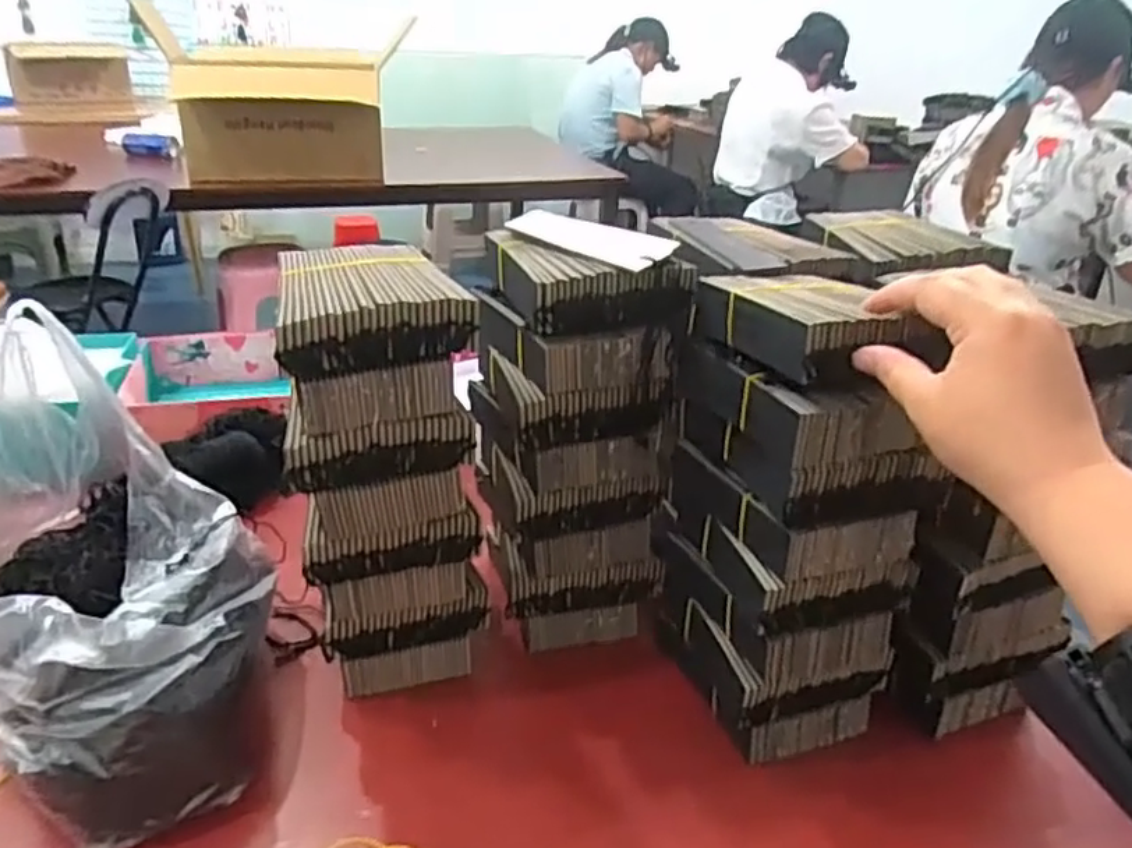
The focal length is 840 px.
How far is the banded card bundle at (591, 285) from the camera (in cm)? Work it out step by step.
Opposite edges: (487, 266), (692, 298)
True span ≈ 14.1 cm
Apparent span = sqrt((692 - 487)^2 + (298 - 266)^2) = 207 px
Depth = focal length * true span / apparent span = 840 * 14.1 / 207 = 57.2 cm
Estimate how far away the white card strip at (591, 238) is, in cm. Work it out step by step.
Opposite edges: (509, 221), (665, 259)
True span ≈ 10.9 cm
Apparent span = sqrt((665 - 509)^2 + (259 - 221)^2) = 161 px
Depth = focal length * true span / apparent span = 840 * 10.9 / 161 = 56.9 cm
